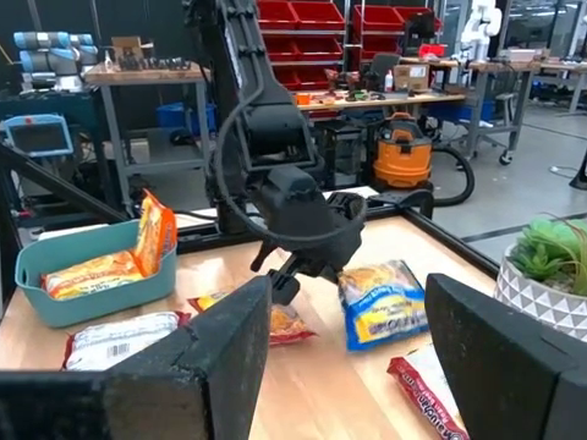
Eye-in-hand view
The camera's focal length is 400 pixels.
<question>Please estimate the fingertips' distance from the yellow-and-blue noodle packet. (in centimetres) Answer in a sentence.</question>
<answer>Distance from the claw tips to the yellow-and-blue noodle packet is estimated at 42.7 cm.</answer>
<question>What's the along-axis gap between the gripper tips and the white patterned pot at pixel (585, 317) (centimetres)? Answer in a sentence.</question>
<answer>Ignoring sideways offset, the white patterned pot is ahead of the fingertips along the gripper's axis by 24.4 cm.</answer>
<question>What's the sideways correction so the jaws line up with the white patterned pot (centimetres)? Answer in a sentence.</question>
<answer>I need to move sideways to line up with the white patterned pot, and the move is 26.9 cm to the right.</answer>
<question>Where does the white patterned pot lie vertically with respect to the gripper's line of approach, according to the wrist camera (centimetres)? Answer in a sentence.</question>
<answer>From the hand camera's perspective, the white patterned pot is offset from the gripper centerline by 17.5 cm down.</answer>
